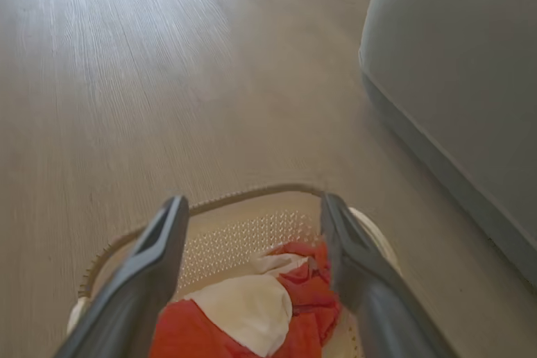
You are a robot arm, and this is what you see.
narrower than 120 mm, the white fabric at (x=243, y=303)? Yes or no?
Yes
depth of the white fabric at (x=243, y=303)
Roughly 37.4 cm
